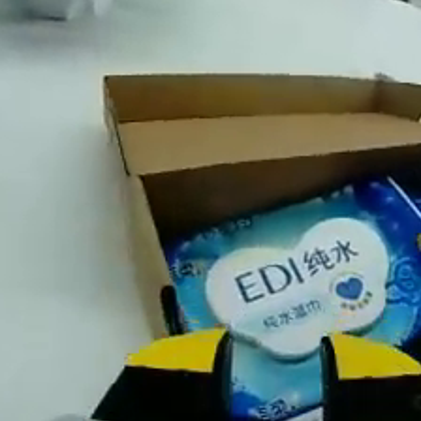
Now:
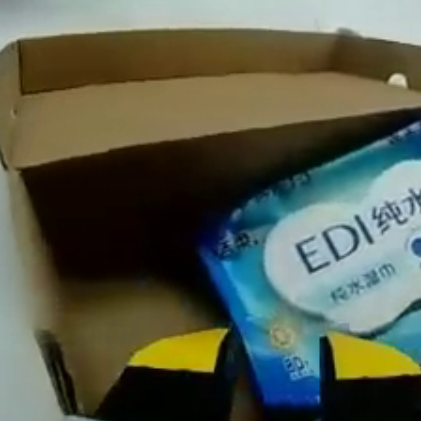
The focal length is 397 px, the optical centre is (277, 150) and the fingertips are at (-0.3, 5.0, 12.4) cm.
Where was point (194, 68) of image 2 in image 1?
[256, 107]
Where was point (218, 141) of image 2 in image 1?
[287, 164]
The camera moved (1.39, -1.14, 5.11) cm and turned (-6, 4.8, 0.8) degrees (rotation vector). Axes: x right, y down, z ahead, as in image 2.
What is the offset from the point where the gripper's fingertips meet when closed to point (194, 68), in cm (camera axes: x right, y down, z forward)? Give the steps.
Match in image 1: (256, 107)
Lens distortion: too large to triangulate
Depth by eye: about 30.7 cm
Right of the camera: about -6.6 cm
Down from the camera: about -6.5 cm
From the fingertips = (right, down, depth) - fingertips = (-6.6, -6.5, 30.7) - (-0.3, 5.0, 12.4) = (-6.3, -11.5, 18.3) cm
Would the fingertips close on that exact spot? no
